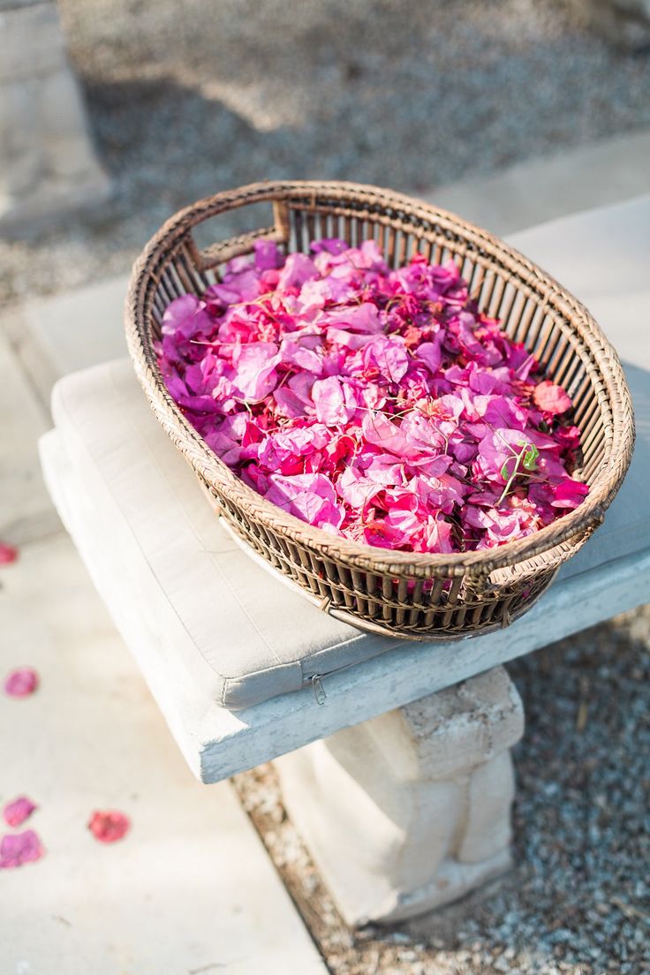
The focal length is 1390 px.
the stone block near (x=411, y=799) distance from the pile of petals near (x=373, y=400) (feet) ... 1.2
the stone block near (x=411, y=799) breadth (feet) ... 0.8
foreground pick, the basket handle near (x=242, y=241) vs the pile of petals ... pile of petals
the pile of petals len (feet) ... 1.2
the pile of petals real width (feet) ... 0.8
depth to the stone block near (x=411, y=799) (feet) ... 4.0
